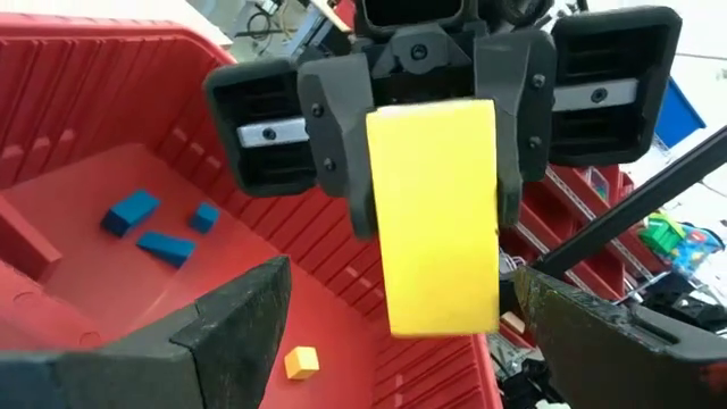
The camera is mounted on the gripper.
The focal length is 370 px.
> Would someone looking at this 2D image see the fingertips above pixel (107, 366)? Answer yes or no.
Yes.
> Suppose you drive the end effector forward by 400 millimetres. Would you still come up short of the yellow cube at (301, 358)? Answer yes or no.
No.
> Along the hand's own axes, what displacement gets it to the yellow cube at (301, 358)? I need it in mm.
It's 95 millimetres to the left, 288 millimetres down and 281 millimetres forward.
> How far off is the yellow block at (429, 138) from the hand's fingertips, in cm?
4 centimetres from the fingertips.
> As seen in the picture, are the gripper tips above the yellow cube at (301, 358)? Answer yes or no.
Yes.
